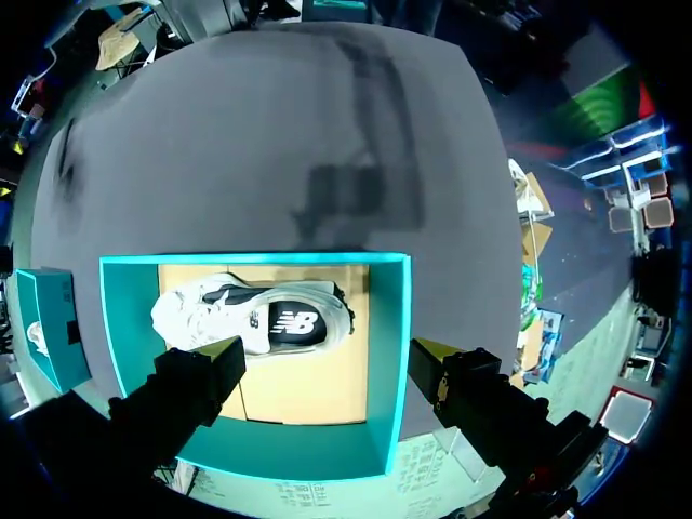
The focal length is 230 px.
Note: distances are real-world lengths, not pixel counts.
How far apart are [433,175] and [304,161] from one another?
21.8 centimetres

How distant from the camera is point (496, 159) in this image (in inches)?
14.53

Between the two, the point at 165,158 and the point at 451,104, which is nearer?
the point at 165,158

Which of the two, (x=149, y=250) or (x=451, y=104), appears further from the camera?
(x=451, y=104)

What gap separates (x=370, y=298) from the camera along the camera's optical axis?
33.5 centimetres

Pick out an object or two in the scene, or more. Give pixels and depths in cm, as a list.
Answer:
- shoe (254, 318): 23.1 cm

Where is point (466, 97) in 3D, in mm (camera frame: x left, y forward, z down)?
(-299, 367, -372)

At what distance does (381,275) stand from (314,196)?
0.155m

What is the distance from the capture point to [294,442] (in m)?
0.269

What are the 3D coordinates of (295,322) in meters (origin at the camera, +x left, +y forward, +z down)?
(0.053, 0.281, 0.081)

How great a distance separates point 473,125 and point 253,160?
44.6 cm

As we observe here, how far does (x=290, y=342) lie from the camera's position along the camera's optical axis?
0.879 ft

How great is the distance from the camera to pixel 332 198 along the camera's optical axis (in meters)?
0.338

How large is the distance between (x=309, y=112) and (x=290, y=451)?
1.801ft

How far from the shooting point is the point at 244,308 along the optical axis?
0.230 meters

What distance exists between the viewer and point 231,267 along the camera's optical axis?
32.0 cm

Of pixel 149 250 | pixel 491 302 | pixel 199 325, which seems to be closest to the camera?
pixel 199 325

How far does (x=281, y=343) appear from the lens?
0.262 metres
